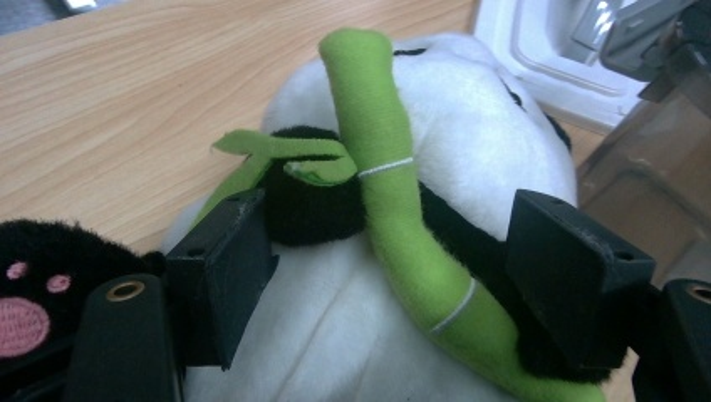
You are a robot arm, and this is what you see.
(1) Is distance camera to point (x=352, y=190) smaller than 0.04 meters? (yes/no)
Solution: No.
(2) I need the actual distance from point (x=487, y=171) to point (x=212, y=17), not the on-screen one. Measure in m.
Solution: 0.263 meters.
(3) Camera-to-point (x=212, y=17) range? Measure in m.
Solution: 0.283 meters.
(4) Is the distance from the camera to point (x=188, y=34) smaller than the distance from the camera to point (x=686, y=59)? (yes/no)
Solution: No.
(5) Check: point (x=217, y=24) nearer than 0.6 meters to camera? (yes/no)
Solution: Yes.
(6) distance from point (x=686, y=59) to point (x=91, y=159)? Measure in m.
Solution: 0.278 meters.
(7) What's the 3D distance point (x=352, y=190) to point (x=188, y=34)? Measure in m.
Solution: 0.252 meters.
